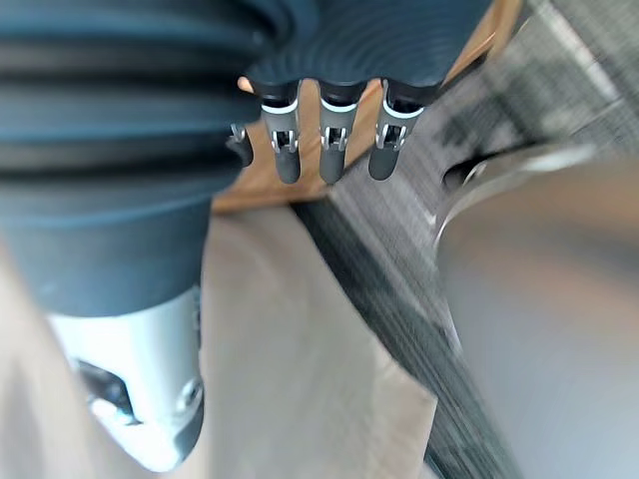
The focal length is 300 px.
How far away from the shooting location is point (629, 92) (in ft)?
1.46

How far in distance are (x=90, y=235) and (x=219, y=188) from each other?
0.93 inches

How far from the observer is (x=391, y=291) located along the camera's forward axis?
670 mm

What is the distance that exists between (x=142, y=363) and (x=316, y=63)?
7.6cm

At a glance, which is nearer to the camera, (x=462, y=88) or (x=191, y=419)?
(x=191, y=419)

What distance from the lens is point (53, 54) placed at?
1.51 inches

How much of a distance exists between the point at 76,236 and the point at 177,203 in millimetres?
17

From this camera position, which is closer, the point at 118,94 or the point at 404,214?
the point at 118,94

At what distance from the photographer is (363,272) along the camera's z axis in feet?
2.29

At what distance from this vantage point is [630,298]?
0.12m

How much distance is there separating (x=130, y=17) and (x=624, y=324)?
0.18 metres

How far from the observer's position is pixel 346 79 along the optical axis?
2.90 inches

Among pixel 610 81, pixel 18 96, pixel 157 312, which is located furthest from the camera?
pixel 610 81

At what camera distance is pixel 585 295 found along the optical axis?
136 mm

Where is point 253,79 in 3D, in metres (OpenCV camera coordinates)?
(-0.013, -0.039, 0.068)

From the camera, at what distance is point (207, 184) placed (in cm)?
5.8

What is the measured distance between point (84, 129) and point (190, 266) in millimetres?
34

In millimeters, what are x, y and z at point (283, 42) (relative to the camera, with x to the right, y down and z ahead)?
(-6, -41, 59)

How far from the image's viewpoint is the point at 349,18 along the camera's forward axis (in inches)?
2.30

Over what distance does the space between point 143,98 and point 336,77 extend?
0.05m

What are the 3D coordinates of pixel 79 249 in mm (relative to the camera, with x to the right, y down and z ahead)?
(-40, 0, 52)

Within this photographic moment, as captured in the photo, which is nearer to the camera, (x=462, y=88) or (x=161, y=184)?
(x=161, y=184)

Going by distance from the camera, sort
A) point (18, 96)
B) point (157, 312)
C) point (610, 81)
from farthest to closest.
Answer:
point (610, 81), point (157, 312), point (18, 96)
